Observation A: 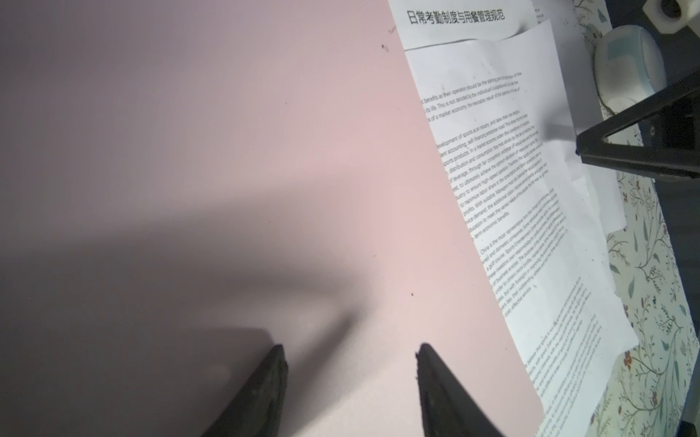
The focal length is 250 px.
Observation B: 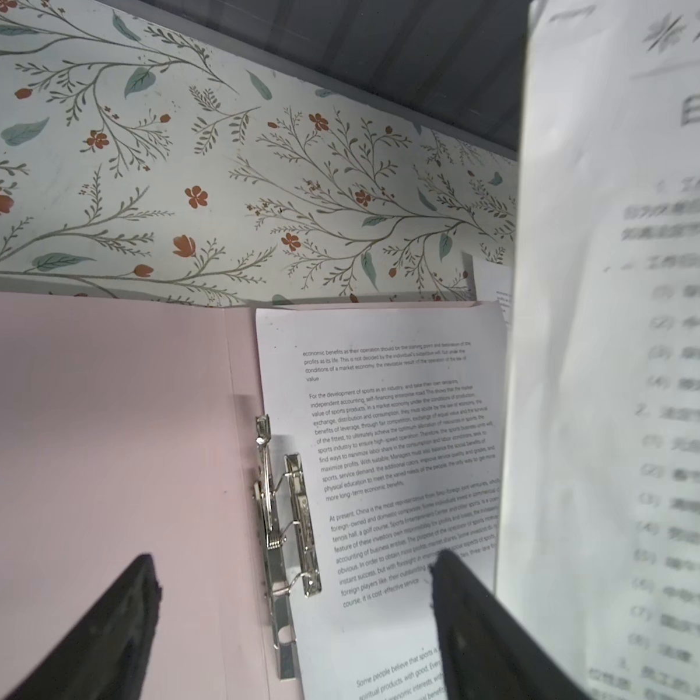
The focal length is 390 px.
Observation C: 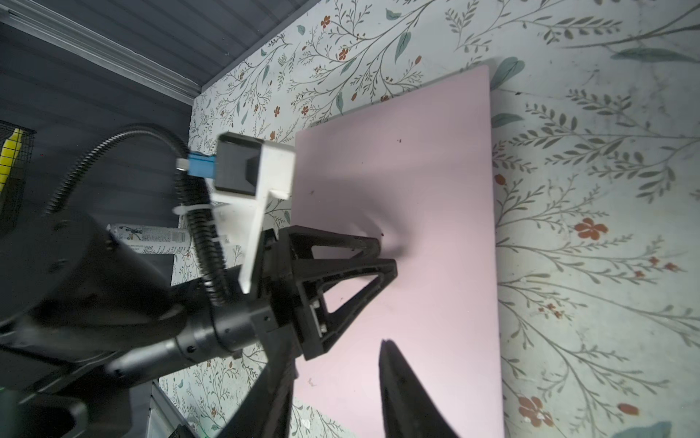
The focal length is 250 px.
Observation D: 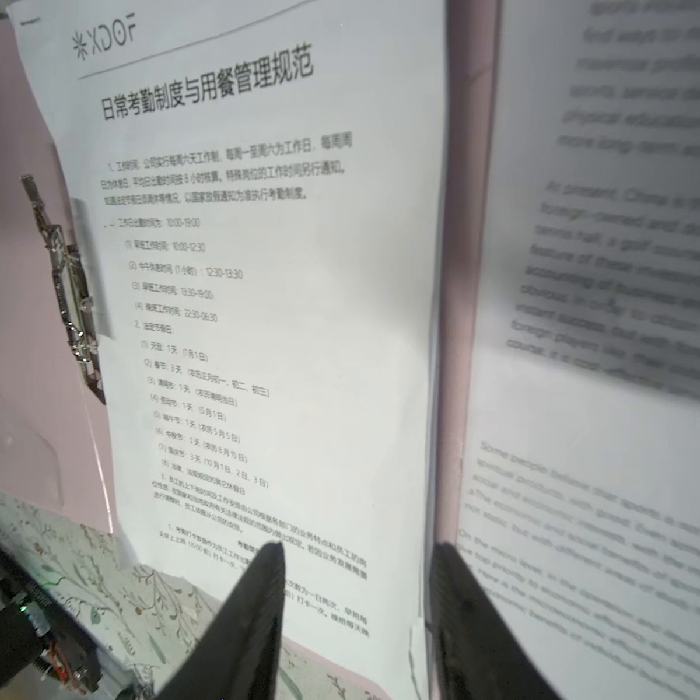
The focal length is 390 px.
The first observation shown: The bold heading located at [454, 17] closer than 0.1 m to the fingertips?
No.
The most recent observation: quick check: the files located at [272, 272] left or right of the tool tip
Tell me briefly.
left
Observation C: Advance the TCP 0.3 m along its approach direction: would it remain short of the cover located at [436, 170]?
No.
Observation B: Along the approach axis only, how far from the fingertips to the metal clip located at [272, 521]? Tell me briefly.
About 0.101 m.
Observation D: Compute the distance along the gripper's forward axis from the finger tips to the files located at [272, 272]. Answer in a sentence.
The files located at [272, 272] are 0.087 m ahead.
